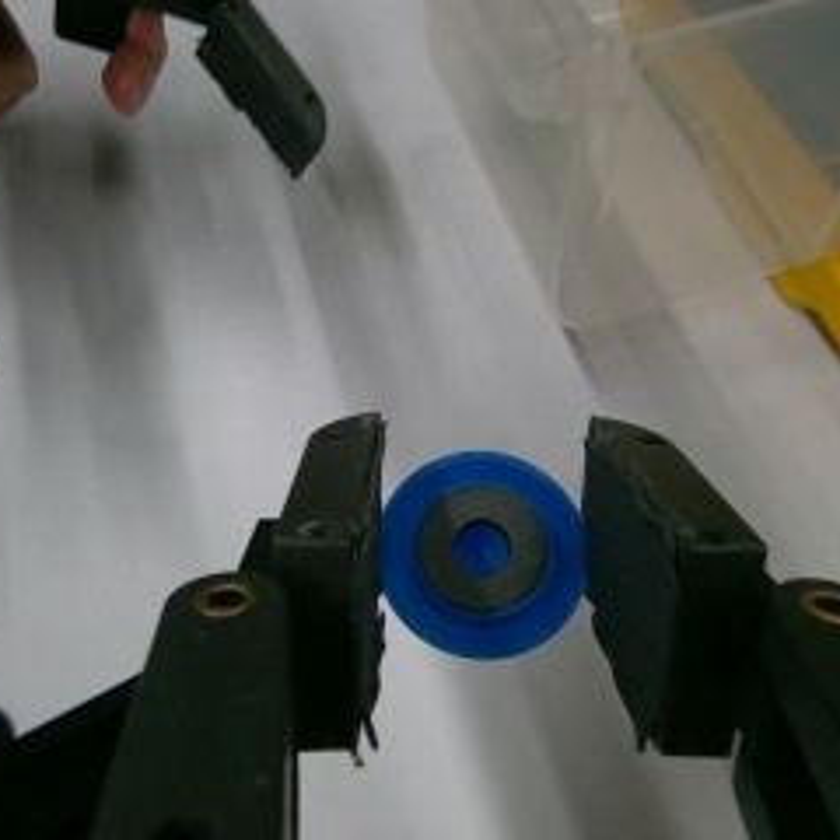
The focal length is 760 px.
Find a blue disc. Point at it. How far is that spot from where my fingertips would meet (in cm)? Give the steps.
Where the fingertips would meet: at (468, 464), depth ≈ 11.2 cm
Blue disc: at (484, 533), depth ≈ 8.7 cm
Ahead = object depth - fingertip depth = 8.7 - 11.2 = -2.5 cm
Right of the fingertips ≈ 0.0 cm
Down from the fingertips ≈ 0.6 cm
Total distance = √(ahead² + right² + down²) = √((-2.5)² + 0.0² + 0.6²) = 2.6 cm
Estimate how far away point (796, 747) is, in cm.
6.4
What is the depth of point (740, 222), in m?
0.171
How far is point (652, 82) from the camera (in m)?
0.128
